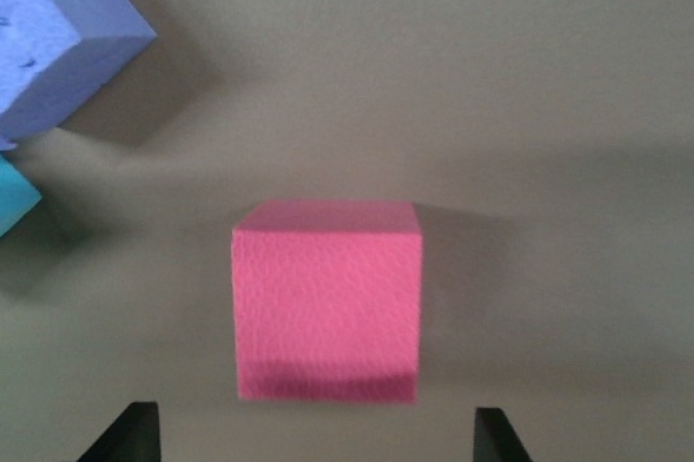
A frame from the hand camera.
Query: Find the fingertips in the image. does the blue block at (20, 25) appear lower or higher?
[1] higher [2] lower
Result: [1]
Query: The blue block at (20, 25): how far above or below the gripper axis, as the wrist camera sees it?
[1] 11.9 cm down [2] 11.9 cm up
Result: [2]
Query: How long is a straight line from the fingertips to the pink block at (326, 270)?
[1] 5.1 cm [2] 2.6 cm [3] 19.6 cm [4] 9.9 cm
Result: [1]
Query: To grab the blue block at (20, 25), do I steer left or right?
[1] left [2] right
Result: [1]
